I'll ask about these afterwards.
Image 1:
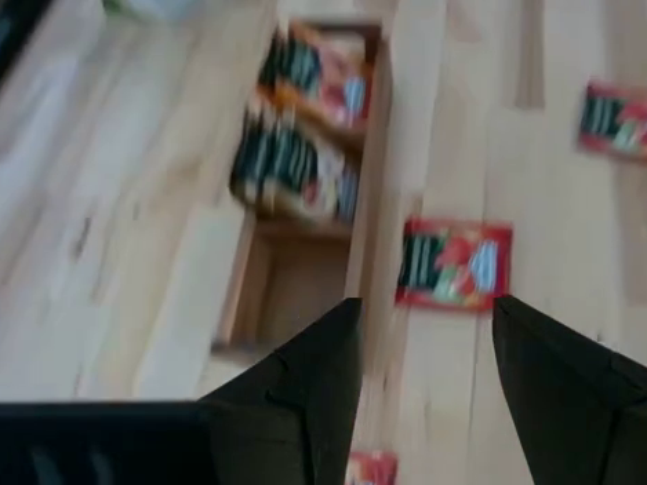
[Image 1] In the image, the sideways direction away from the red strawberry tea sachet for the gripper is left.
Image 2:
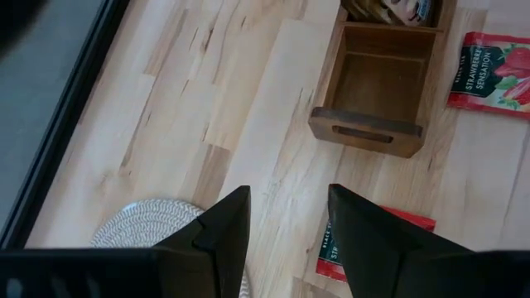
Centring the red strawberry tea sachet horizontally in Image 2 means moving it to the left.
